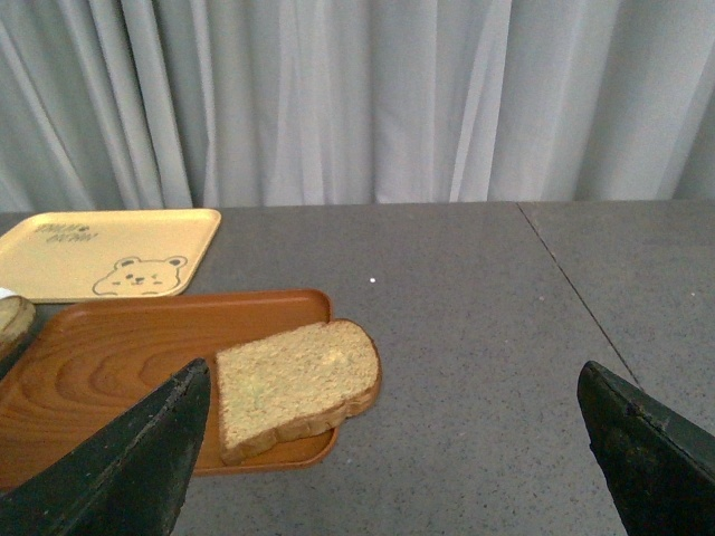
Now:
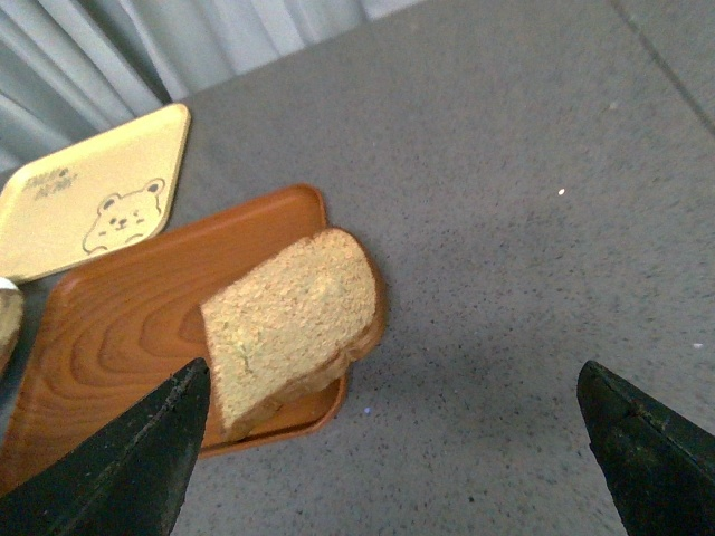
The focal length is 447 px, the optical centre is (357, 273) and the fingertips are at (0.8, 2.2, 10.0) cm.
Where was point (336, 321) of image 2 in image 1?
[343, 381]
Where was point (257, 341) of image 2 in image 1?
[269, 386]
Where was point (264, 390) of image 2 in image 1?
[271, 422]
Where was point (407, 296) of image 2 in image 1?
[390, 385]
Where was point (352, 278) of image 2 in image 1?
[359, 355]
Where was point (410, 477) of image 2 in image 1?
[382, 515]
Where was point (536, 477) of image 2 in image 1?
[482, 525]
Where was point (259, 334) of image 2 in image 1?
[272, 381]
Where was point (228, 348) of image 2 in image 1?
[239, 388]
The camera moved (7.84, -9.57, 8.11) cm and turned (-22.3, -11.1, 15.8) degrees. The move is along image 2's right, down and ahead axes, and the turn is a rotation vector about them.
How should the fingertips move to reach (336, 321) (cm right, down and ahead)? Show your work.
Same point in image 1: (343, 381)
Lens distortion: small
With the camera's turn undone = (343, 381) rotated by (22.3, 11.1, -15.8) degrees = (436, 194)
Parallax in y = 194 - 321 = -127 px
Pixels from centre = 194 - 273 = -79 px
Depth = (focal length × move down - pixels from centre × move ahead) / parallax = (447 × (-9.57) - (-79) × 8.11) / (-127) = (-4277.79 - (-640.69)) / (-127) = -3637.1 / (-127) = 28.6 cm
Right of the camera = (x - centre x) × depth / focal length = (336 - 357) × 28.6 / 447 = -1.3 cm
Down from the camera = (y - centre y) × depth / focal length = (321 - 273) × 28.6 / 447 = 3.1 cm
Offset = (right, down, depth) - fingertips = (-1.3, 3.1, 28.6) - (0.8, 2.2, 10.0) = (-2.1, 0.9, 18.6) cm
Between the fingers? no
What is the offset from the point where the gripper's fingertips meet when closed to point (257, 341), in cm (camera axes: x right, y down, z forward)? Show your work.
Same point in image 1: (269, 386)
Lens distortion: small
With the camera's turn undone = (269, 386) rotated by (22.3, 11.1, -15.8) degrees = (367, 218)
Parallax in y = 218 - 341 = -123 px
Pixels from centre = 218 - 273 = -55 px
Depth = (focal length × move down - pixels from centre × move ahead) / parallax = (447 × (-9.57) - (-55) × 8.11) / (-123) = (-4277.79 - (-446.05)) / (-123) = -3831.74 / (-123) = 31.2 cm
Right of the camera = (x - centre x) × depth / focal length = (257 - 357) × 31.2 / 447 = -7.0 cm
Down from the camera = (y - centre y) × depth / focal length = (341 - 273) × 31.2 / 447 = 4.7 cm
Offset = (right, down, depth) - fingertips = (-7.0, 4.7, 31.2) - (0.8, 2.2, 10.0) = (-7.8, 2.5, 21.2) cm
Between the fingers? no
